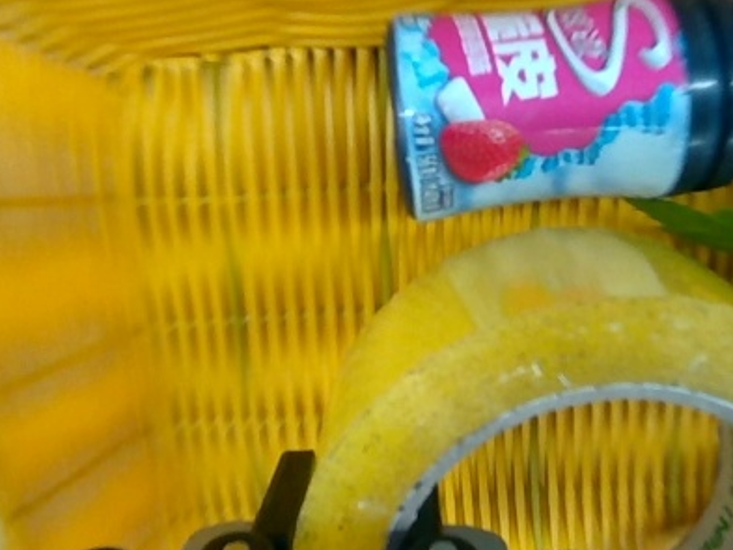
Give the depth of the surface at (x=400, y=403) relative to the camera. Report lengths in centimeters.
11.5 centimeters

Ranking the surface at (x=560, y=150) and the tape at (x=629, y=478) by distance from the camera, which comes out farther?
the tape at (x=629, y=478)

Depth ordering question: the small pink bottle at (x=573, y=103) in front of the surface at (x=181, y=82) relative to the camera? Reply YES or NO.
YES

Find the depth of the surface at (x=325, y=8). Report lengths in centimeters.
17.0 centimeters

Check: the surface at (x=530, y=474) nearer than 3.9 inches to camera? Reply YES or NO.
NO

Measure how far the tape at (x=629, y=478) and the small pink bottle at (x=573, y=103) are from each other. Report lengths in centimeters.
13.6 centimeters

